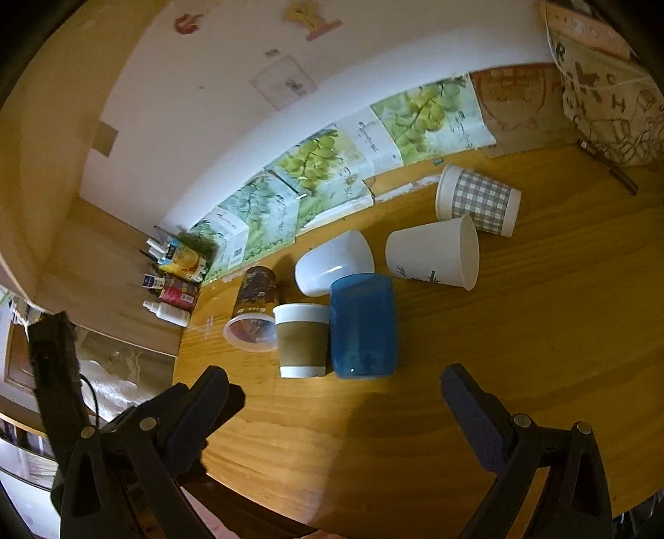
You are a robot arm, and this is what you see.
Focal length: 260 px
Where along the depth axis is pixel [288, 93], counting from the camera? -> 27.3 centimetres
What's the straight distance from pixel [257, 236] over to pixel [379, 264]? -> 30.7 centimetres
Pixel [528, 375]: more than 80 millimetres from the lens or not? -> yes
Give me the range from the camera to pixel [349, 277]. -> 25.7 centimetres
